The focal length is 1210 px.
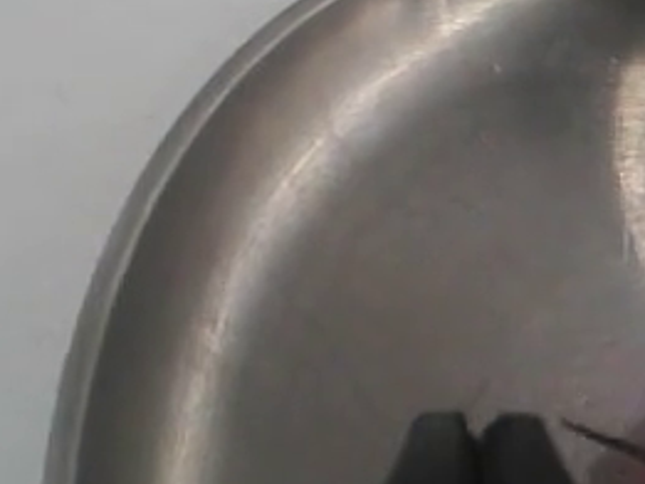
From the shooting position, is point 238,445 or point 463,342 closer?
point 238,445

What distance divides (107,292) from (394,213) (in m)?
0.06

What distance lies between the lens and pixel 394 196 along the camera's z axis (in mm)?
215

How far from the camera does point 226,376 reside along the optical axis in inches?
7.34

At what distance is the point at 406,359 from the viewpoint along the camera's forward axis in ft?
0.66

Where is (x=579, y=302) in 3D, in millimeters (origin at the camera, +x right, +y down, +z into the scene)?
(47, 11, 219)

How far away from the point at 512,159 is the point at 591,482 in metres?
0.06

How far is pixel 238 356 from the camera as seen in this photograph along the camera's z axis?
7.43 inches

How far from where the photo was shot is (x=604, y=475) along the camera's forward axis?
0.668ft

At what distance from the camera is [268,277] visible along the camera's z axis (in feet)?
0.64

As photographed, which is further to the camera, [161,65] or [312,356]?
[161,65]

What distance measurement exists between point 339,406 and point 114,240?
44 millimetres

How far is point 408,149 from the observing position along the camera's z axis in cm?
22.0

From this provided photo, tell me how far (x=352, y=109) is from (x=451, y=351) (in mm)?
47

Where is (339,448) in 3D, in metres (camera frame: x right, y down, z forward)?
(0.003, 0.032, 0.189)

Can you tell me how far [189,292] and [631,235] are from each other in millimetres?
92

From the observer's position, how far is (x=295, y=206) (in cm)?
20.4

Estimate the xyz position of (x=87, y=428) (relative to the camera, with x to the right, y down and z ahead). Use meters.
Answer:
(-0.030, 0.024, 0.165)

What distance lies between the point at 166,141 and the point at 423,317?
53mm

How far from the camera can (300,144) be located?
0.21 meters
